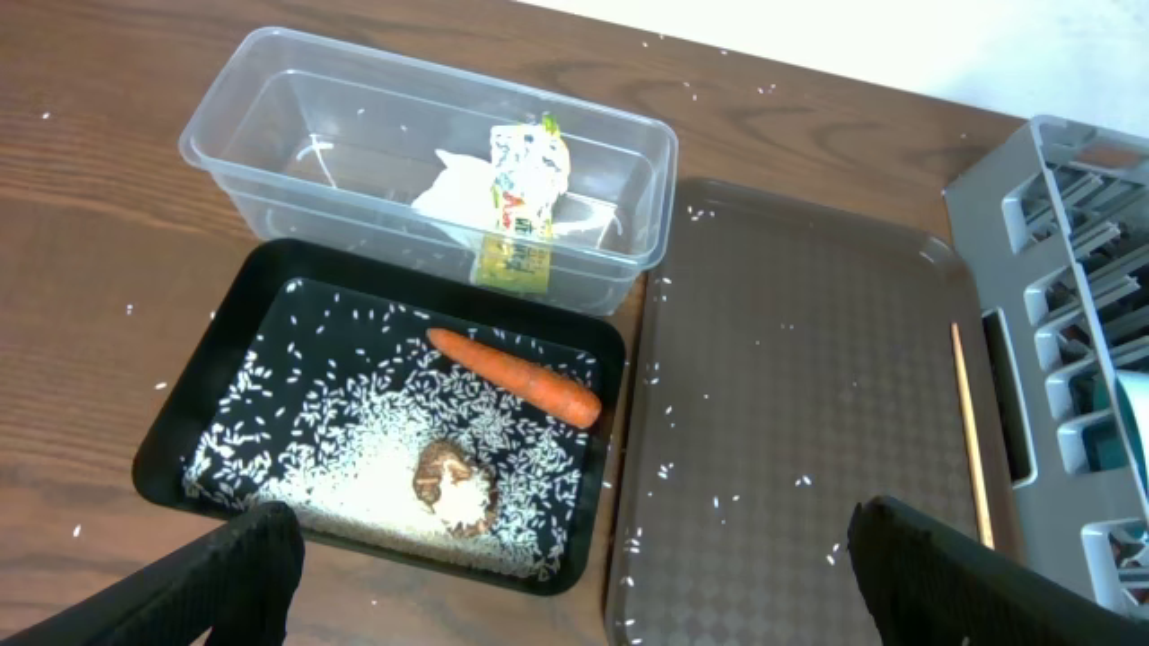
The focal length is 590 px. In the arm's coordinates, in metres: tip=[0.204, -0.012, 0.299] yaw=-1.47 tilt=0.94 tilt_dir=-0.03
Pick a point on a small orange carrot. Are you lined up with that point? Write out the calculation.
Small orange carrot: pixel (561, 395)
Going straight down, the gripper lands at: (489, 593)
Offset right in the image ≈ 0.039 m
Offset up in the image ≈ 0.124 m
Image right, in the arm's axes = (cos(yaw), sin(yaw)) = (cos(-1.47), sin(-1.47)) = (0.101, -0.995)
Image up, in the arm's axes = (-sin(yaw), cos(yaw)) = (0.995, 0.101)
Move = offset right × image right + offset up × image up = 0.039 × (0.101, -0.995) + 0.124 × (0.995, 0.101) = (0.127, -0.026) m
New position = tip + move = (0.204, -0.012) + (0.127, -0.026) = (0.331, -0.038) m
Length of the move = √(0.127² + (-0.026)²) = 0.130 m
Lined up (within 0.02 m)? 0.130 ≥ 0.02, so no
